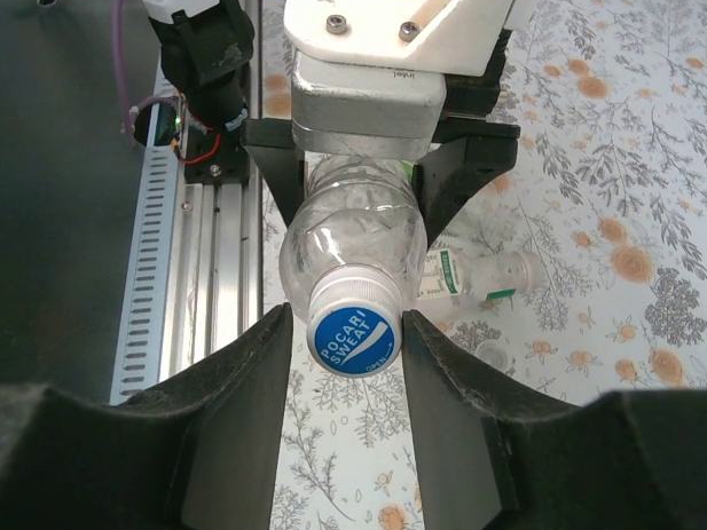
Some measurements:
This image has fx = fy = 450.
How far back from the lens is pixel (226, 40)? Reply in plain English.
Roughly 42.1 cm from the viewpoint.

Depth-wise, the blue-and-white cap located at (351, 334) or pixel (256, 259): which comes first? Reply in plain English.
The blue-and-white cap located at (351, 334) is nearer the lens.

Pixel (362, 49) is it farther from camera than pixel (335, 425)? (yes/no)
No.

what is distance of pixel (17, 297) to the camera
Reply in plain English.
Around 43.2 cm.

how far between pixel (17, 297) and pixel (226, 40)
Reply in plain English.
Just about 32.0 cm.

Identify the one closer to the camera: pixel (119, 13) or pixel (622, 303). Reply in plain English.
That's pixel (119, 13).

